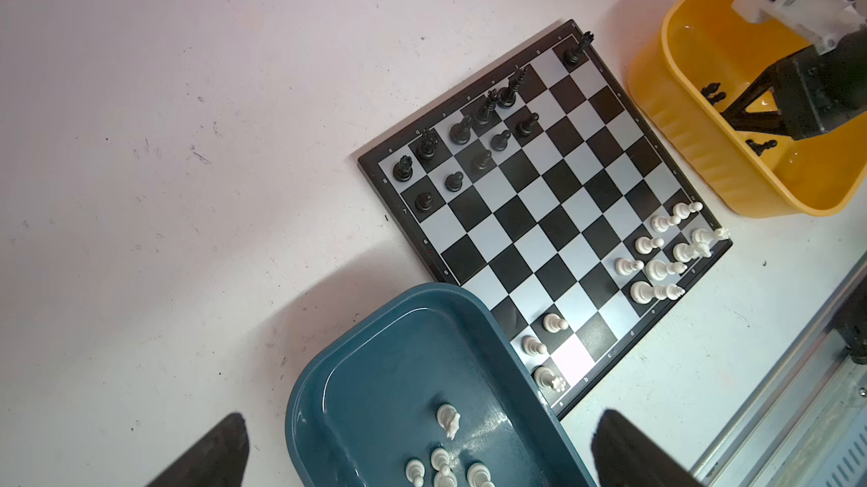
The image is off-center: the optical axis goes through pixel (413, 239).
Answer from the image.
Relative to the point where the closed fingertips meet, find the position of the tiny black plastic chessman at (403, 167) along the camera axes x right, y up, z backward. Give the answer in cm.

(-1.2, 10.7, -21.0)

